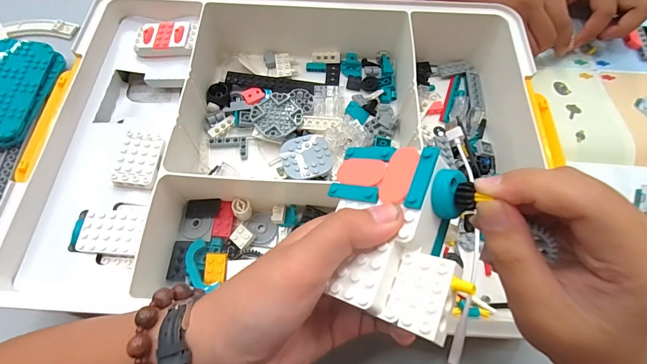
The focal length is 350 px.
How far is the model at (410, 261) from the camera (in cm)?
17.4
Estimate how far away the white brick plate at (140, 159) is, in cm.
28.4
